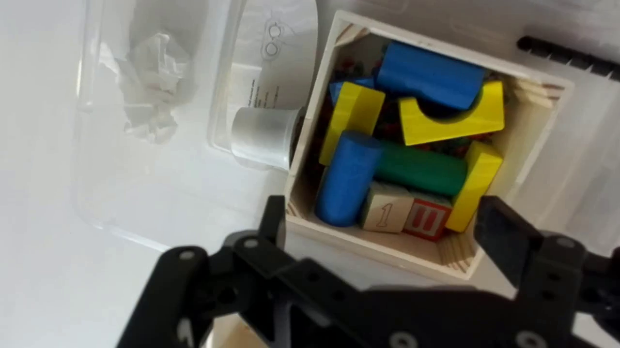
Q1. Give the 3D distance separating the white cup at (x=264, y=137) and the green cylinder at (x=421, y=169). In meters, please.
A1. 0.109 meters

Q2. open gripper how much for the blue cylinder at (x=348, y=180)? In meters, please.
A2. 0.029 meters

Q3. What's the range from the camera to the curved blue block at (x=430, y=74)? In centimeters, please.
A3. 21.9 centimeters

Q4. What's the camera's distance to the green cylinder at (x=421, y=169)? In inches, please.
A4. 9.5 inches

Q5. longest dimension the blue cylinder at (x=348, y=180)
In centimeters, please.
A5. 6.3 centimeters

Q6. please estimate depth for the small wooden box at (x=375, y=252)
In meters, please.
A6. 0.236 meters

